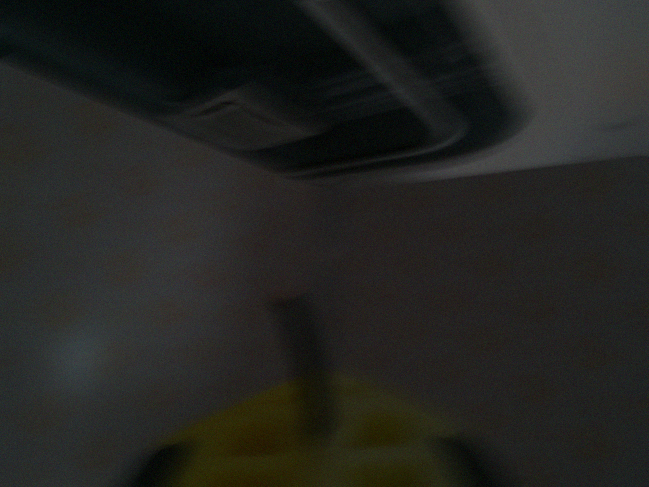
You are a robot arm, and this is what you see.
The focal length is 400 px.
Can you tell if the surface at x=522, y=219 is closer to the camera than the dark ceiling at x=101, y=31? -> yep
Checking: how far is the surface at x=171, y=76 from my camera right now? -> 324.0 cm
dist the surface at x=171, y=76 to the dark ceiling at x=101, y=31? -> 58.0 cm
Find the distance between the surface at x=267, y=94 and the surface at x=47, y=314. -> 287.7 cm
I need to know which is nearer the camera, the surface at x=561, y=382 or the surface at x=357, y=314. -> the surface at x=561, y=382
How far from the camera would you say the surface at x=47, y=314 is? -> 47.9 cm
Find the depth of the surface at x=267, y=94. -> 307.5 cm
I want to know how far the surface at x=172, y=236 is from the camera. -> 60.8 cm
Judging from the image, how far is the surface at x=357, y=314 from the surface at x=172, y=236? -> 39.8 cm
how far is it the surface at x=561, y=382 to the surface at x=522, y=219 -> 25.3 cm
